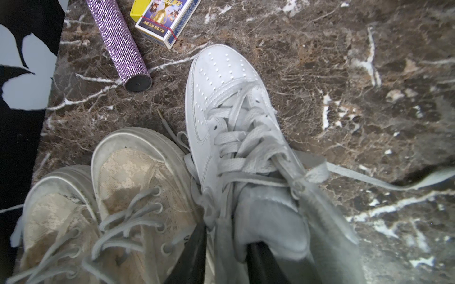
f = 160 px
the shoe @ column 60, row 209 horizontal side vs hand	left
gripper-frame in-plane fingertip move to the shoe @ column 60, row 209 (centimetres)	17 left, then 5 down
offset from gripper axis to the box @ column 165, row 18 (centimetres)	8 left, then 13 up
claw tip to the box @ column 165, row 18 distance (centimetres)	26
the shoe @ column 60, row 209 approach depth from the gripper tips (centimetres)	6
